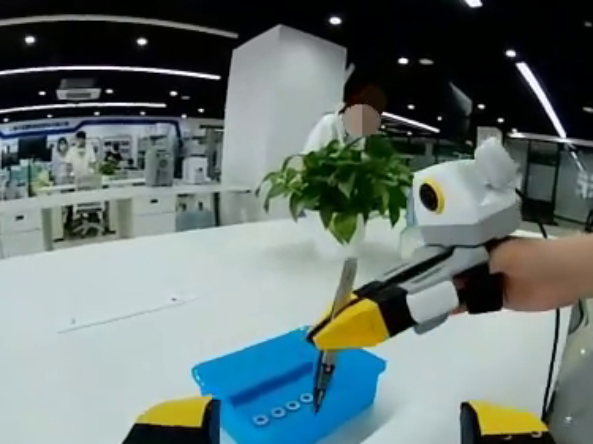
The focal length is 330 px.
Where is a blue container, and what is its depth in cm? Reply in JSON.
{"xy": [260, 383], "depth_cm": 34.3}
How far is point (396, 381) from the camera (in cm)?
37.9
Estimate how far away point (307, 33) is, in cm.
293.3
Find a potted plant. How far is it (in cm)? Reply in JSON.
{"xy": [337, 185], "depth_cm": 76.6}
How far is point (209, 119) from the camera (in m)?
5.231
